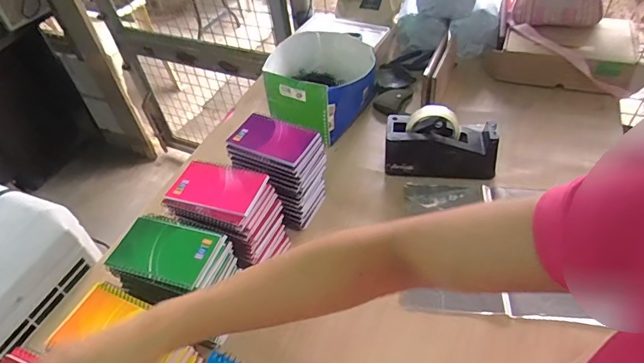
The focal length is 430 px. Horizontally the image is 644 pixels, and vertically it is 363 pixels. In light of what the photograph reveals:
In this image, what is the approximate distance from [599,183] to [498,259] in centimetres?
9.3

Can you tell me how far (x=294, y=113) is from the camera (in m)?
0.936

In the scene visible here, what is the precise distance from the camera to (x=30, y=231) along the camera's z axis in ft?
2.200

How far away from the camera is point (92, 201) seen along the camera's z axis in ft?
6.857

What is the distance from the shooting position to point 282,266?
1.211ft

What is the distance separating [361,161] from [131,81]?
1.898 meters

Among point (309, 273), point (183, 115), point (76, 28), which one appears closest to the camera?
point (309, 273)

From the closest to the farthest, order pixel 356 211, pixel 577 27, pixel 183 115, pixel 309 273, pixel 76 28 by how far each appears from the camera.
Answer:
pixel 309 273 < pixel 356 211 < pixel 577 27 < pixel 76 28 < pixel 183 115

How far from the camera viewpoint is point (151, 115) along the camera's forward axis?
2.517 metres

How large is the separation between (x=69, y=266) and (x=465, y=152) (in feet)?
2.384

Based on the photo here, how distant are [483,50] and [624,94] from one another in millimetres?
361

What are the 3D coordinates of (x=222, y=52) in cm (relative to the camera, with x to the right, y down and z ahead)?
(-41.9, -54.6, 182.5)

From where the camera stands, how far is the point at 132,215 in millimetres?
2248

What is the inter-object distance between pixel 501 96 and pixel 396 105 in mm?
256

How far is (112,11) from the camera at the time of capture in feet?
6.597

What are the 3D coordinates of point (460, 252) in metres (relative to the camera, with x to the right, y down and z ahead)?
(0.110, 0.057, 0.344)

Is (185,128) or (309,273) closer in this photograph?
(309,273)

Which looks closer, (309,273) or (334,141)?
(309,273)

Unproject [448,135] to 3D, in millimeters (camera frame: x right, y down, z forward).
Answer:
(242, -89, 829)

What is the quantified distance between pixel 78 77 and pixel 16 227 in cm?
210.2

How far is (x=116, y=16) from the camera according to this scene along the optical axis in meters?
2.031

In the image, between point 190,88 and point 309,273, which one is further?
point 190,88

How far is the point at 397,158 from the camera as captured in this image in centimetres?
84.1
